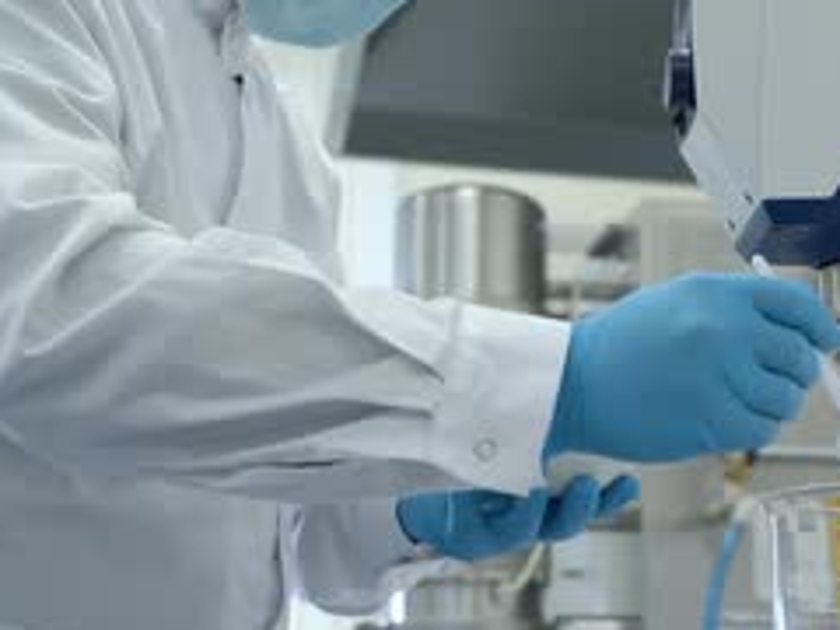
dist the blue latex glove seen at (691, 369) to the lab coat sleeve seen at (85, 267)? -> ~0.267m
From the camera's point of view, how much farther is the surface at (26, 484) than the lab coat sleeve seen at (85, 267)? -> ~0.179m
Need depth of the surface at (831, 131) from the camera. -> ~0.991m
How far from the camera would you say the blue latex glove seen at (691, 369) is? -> ~0.968m
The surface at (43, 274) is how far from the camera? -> ~0.954m
